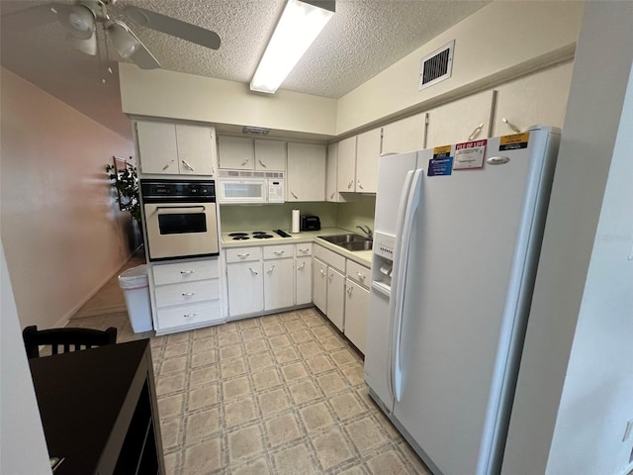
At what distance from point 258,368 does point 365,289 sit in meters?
1.12

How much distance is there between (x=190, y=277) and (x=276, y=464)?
6.01ft

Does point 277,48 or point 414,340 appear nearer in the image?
point 414,340

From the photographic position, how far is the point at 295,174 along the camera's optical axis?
326 centimetres

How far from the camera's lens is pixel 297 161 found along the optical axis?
10.7 ft

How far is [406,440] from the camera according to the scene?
1593 millimetres

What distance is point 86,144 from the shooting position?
369 cm

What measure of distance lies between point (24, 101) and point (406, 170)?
3.46 meters

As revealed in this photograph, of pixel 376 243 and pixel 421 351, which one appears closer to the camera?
pixel 421 351

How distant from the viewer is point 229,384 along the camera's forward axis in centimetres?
205

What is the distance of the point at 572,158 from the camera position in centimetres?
88

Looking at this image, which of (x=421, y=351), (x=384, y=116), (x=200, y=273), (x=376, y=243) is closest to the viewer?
(x=421, y=351)

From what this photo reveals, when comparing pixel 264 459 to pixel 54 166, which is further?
pixel 54 166

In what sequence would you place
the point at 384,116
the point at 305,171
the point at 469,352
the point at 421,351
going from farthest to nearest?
the point at 305,171 > the point at 384,116 > the point at 421,351 > the point at 469,352

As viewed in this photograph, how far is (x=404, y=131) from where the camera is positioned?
6.97 ft

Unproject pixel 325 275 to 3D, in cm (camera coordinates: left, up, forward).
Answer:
(-10, -41, 285)

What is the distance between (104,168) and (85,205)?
0.99m

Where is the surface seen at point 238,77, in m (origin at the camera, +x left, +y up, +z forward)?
(0.71, 1.46, 2.40)

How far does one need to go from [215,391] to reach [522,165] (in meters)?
2.31

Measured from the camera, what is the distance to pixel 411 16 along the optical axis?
1.53 metres

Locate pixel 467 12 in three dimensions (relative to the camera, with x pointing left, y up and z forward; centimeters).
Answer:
(-85, 128, 149)

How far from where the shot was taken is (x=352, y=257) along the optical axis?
230 centimetres

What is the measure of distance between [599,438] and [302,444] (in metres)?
1.45
